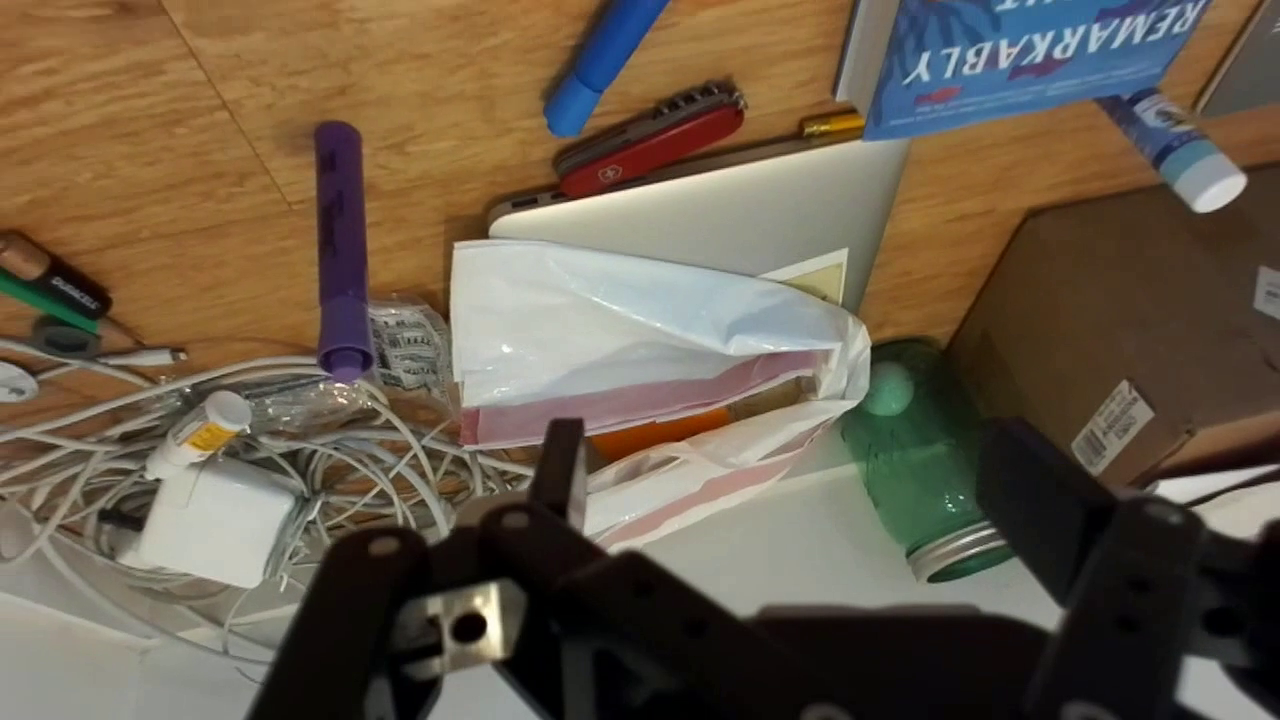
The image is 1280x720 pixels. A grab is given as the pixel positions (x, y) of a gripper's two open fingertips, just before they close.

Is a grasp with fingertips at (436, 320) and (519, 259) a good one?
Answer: No

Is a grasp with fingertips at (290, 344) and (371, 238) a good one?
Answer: Yes

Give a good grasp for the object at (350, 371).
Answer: [[314, 326], [374, 270]]

